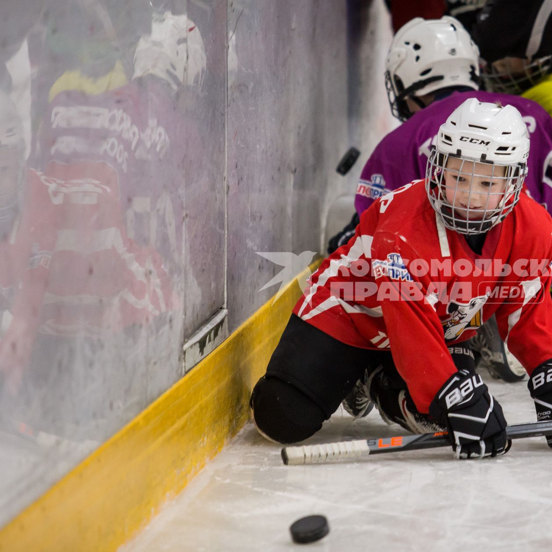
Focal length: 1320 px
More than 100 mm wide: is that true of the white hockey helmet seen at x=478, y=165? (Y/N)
Y

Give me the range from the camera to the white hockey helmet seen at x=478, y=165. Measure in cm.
Looks like 261 cm.

